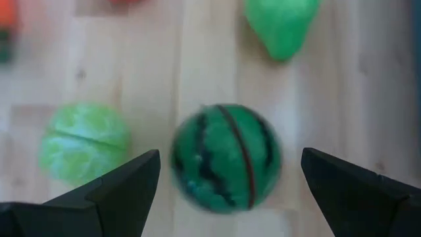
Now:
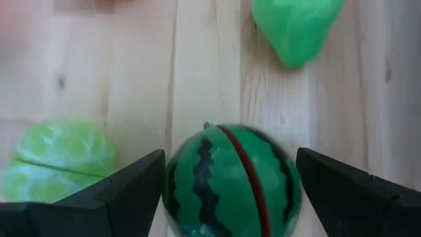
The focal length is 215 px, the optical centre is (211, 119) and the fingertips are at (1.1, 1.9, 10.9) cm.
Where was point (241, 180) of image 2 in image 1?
[234, 148]
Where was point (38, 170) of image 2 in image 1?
[70, 140]
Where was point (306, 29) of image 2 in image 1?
[289, 26]
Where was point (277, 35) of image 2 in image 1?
[266, 32]
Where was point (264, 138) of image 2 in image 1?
[254, 117]
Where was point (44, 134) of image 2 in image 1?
[73, 113]
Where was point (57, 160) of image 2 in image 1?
[85, 133]
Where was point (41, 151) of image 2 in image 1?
[72, 126]
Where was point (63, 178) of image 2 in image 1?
[90, 147]
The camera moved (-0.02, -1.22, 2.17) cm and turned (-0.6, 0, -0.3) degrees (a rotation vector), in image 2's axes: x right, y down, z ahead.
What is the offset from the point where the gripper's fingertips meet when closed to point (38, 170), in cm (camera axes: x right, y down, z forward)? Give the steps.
Same point in image 1: (70, 140)
Lens distortion: small
Corrected for the turn = (70, 140) rotated by (0.6, 0, 0.3) degrees = (70, 137)
Disparity in y = 137 - 170 = -33 px
Pixels from centre = 137 - 119 = 18 px
Depth = (focal length * move down - pixels from centre * move ahead) / disparity = (215 * (-1.22) - 18 * 2.17) / (-33) = (-262.3 - 39.06) / (-33) = -301.36 / (-33) = 9.1 cm
Right of the camera = (x - centre x) * depth / focal length = (38 - 211) * 9.1 / 215 = -7.3 cm
Down from the camera = (y - centre y) * depth / focal length = (170 - 119) * 9.1 / 215 = 2.2 cm
Offset = (right, down, depth) - fingertips = (-7.3, 2.2, 9.1) - (1.1, 1.9, 10.9) = (-8.4, 0.3, -1.8) cm
Would closing now pinch that exact spot? no
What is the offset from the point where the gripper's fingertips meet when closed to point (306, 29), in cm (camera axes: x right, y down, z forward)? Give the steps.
Same point in image 1: (289, 26)
Lens distortion: small
Corrected for the turn = (289, 26) rotated by (0.6, 0, 0.3) degrees = (290, 24)
Disparity in x = 290 - 306 = -16 px
Pixels from centre = 290 - 211 = 79 px
Depth = (focal length * move right - pixels from centre * move ahead) / disparity = (215 * (-0.02) - 79 * 2.17) / (-16) = (-4.3 - 171.43) / (-16) = -175.73 / (-16) = 11.0 cm
Right of the camera = (x - centre x) * depth / focal length = (306 - 211) * 11.0 / 215 = 4.9 cm
Down from the camera = (y - centre y) * depth / focal length = (29 - 119) * 11.0 / 215 = -4.6 cm
Offset = (right, down, depth) - fingertips = (4.9, -4.6, 11.0) - (1.1, 1.9, 10.9) = (3.8, -6.5, 0.1) cm
Would closing now pinch that exact spot? no
